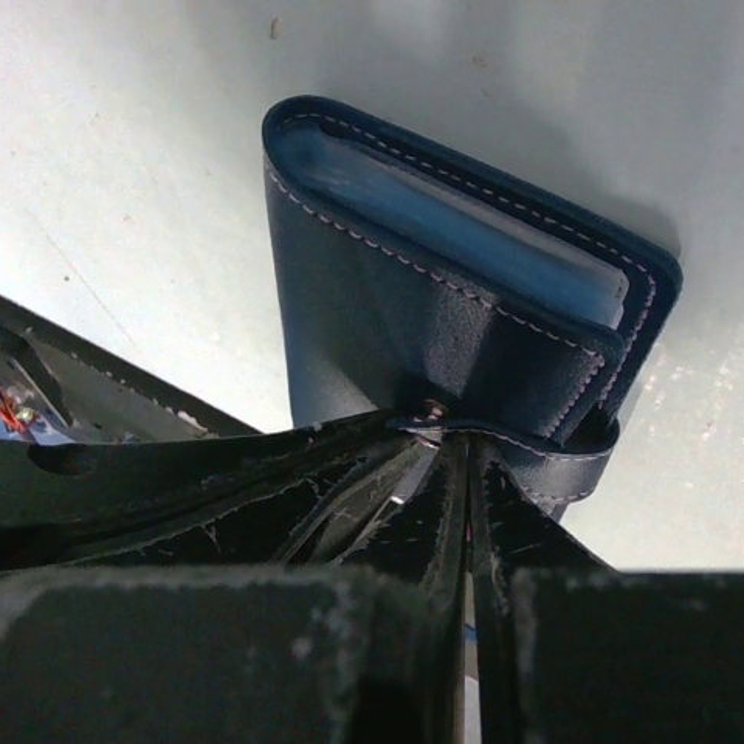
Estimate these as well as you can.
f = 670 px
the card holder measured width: 7.4 centimetres
